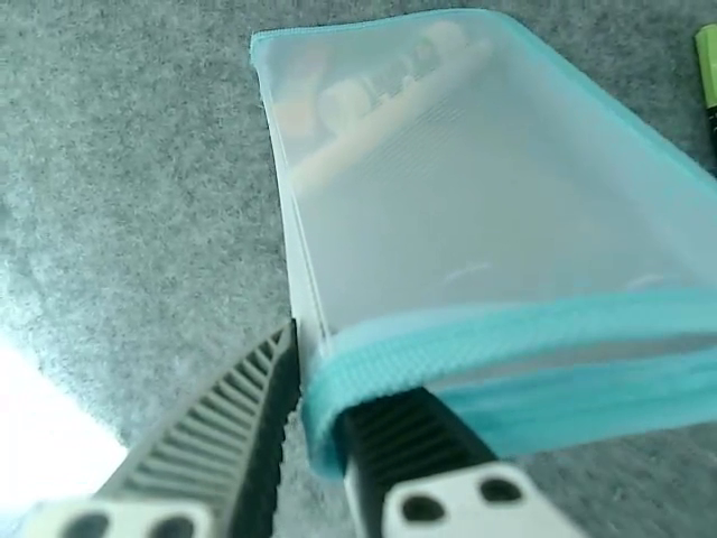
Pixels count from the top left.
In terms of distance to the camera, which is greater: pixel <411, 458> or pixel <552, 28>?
pixel <552, 28>
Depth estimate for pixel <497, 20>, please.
about 0.251 meters
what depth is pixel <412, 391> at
about 0.105 meters
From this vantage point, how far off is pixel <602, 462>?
about 0.247 meters
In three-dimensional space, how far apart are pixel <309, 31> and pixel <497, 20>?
about 0.093 meters
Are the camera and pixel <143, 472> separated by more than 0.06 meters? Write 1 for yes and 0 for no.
1
